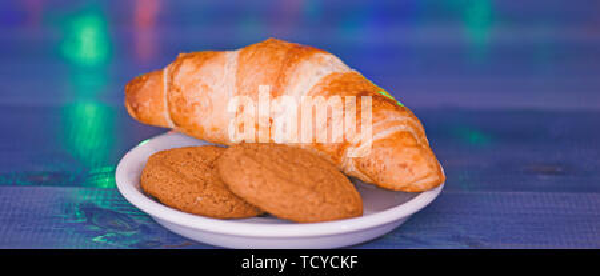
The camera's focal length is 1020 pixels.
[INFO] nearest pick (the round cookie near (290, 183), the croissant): The round cookie.
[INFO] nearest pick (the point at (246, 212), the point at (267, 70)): The point at (246, 212).
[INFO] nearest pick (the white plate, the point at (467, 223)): The white plate.
